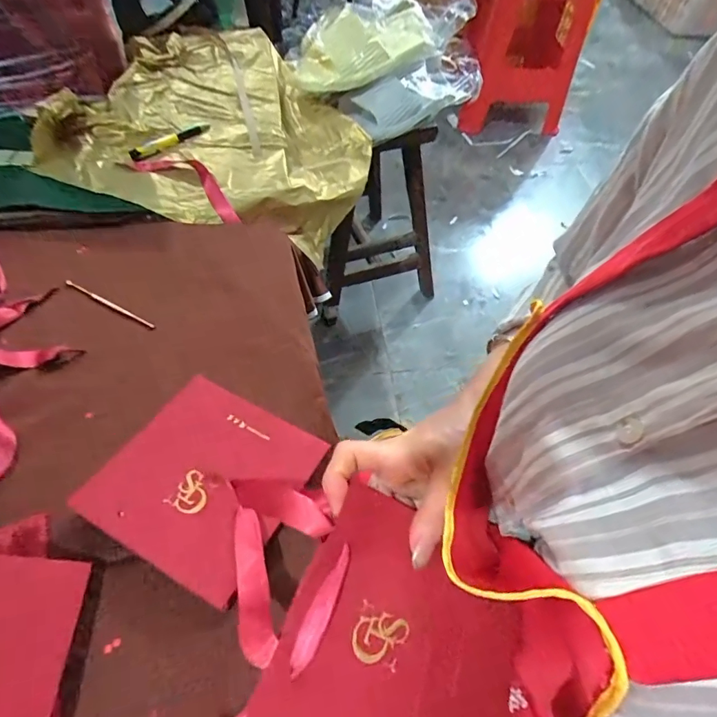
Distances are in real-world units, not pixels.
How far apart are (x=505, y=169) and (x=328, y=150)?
1130mm

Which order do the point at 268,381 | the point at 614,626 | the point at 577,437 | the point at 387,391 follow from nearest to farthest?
the point at 614,626 < the point at 577,437 < the point at 268,381 < the point at 387,391

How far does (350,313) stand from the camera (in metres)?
1.115

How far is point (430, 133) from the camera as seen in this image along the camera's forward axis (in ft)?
2.841

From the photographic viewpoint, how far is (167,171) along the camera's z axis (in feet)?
1.915

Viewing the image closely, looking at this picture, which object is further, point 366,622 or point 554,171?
point 554,171

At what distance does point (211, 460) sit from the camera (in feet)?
1.140

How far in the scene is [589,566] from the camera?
0.164 m

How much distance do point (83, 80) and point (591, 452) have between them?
807mm

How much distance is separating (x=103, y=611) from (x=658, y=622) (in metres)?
0.320

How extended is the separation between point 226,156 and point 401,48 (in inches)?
15.47

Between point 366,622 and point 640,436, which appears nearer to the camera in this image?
point 640,436

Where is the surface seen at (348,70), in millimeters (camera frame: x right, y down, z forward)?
(-16, -471, 717)

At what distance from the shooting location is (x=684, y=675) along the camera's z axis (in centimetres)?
13.2

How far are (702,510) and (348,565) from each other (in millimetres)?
171

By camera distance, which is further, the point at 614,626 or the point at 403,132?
the point at 403,132

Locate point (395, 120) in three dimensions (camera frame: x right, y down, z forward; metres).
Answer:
(0.064, -0.410, 0.758)

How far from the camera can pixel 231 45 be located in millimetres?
765

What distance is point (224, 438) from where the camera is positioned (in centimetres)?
36.2

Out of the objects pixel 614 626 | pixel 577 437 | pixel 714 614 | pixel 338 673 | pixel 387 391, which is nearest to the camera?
pixel 714 614

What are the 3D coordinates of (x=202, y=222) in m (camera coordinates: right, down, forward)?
(-0.197, -0.173, 0.553)

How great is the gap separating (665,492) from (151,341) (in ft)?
1.387

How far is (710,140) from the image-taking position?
19.1 centimetres
